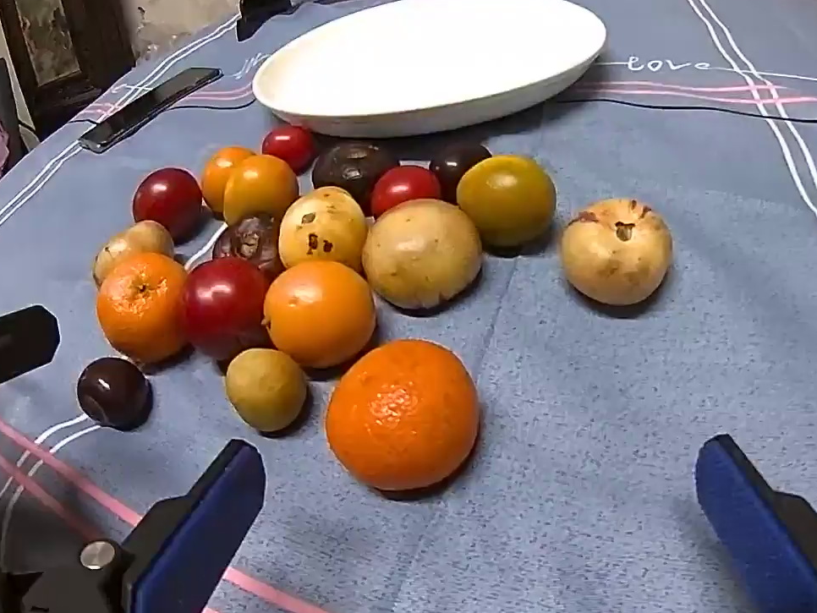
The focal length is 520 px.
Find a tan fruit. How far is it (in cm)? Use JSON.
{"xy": [616, 250], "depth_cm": 17.4}
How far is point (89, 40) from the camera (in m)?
1.131
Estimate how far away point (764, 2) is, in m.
0.448
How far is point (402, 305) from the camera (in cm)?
19.0
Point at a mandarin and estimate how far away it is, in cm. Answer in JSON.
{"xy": [403, 415], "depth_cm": 12.8}
